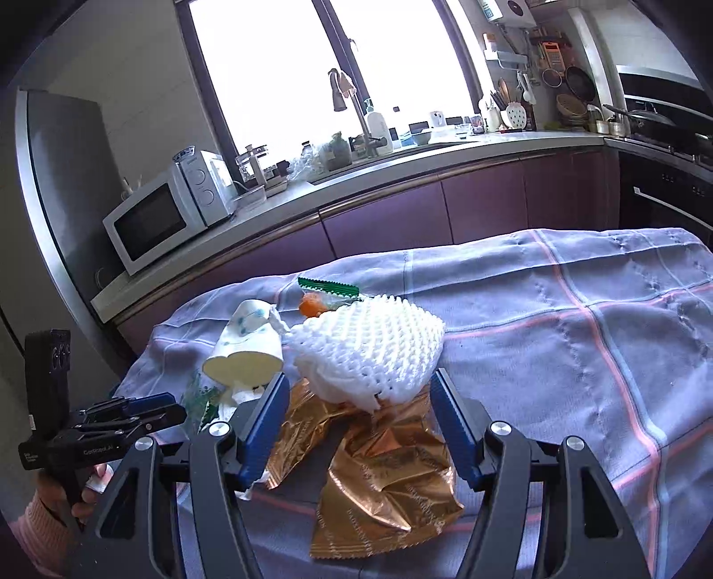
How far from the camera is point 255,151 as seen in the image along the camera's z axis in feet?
2.974

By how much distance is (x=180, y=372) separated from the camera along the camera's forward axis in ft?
0.969

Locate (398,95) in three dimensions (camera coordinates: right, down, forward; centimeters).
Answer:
(21.0, -110.9, 109.5)

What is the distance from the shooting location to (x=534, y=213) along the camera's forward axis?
790 mm

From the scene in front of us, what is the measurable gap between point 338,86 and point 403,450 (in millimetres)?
1062

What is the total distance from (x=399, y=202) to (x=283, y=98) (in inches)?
35.99

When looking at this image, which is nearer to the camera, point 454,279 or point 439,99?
point 454,279

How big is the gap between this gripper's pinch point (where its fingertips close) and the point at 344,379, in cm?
0.9

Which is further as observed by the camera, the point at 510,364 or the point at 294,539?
the point at 510,364

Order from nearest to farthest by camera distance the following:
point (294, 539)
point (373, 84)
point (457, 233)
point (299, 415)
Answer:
1. point (294, 539)
2. point (299, 415)
3. point (457, 233)
4. point (373, 84)

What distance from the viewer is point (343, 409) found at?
166 mm

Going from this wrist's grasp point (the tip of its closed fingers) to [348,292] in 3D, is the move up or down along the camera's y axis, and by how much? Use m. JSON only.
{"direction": "up", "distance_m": 0.049}

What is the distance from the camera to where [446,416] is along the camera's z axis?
9.1 centimetres

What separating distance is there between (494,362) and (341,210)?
56.1cm

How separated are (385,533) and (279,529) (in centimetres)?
7.2

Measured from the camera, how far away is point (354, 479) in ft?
0.445

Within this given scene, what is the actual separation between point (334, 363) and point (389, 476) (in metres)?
0.073

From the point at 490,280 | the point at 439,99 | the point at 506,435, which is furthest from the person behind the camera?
the point at 439,99

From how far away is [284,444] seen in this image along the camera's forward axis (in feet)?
0.518

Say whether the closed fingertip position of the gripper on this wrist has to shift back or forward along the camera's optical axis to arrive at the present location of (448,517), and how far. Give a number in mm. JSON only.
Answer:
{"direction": "back", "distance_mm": 38}

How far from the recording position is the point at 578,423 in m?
0.117

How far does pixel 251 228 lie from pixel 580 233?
25.85 inches

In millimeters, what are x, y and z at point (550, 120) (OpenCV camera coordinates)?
(1209, -1187, 1088)

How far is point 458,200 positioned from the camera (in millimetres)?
704

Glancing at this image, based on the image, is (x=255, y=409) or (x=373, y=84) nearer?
(x=255, y=409)

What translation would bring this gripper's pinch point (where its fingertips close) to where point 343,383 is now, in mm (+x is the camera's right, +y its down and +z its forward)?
(-8, 1, 4)

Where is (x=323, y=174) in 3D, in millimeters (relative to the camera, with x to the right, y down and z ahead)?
(-144, -552, 1028)
